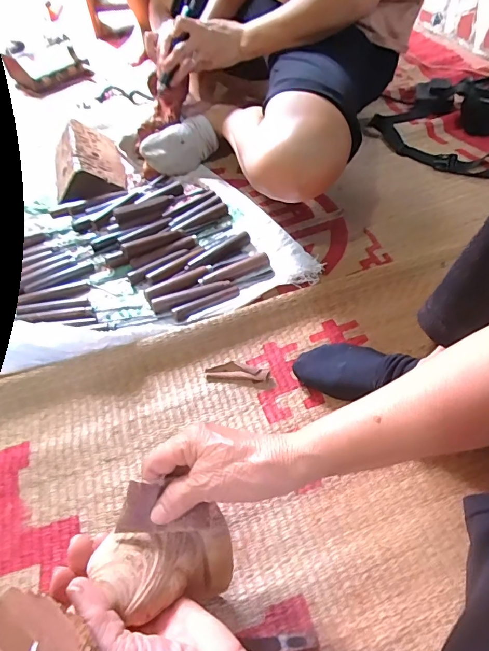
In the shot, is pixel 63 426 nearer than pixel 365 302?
Yes

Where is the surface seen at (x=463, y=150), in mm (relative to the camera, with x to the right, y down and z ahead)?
(429, -344, 790)

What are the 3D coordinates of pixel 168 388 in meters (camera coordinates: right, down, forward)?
(-0.097, 0.081, 0.517)

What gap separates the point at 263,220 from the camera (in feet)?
2.251

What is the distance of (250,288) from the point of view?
60.3 cm

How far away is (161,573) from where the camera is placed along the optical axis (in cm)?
29.9

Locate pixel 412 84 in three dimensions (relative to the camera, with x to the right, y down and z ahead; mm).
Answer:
(398, -569, 953)

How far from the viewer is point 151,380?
1.712ft

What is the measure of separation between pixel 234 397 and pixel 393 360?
0.192 m

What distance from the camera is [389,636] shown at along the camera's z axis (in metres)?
0.353

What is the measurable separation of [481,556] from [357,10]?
706 mm

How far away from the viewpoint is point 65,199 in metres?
0.709

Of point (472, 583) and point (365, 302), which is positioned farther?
point (365, 302)

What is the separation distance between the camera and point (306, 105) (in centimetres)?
48.5

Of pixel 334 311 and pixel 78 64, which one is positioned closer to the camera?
pixel 334 311

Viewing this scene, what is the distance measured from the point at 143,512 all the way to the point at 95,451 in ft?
0.599

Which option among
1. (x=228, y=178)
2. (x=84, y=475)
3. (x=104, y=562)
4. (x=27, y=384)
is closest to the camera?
(x=104, y=562)

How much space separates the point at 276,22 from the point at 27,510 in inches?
29.58

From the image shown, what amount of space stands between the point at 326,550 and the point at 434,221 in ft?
1.759

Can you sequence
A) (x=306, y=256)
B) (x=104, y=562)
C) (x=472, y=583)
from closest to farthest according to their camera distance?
(x=104, y=562), (x=472, y=583), (x=306, y=256)

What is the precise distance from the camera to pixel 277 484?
0.288m

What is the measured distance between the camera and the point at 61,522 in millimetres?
423

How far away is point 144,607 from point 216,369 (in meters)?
0.281
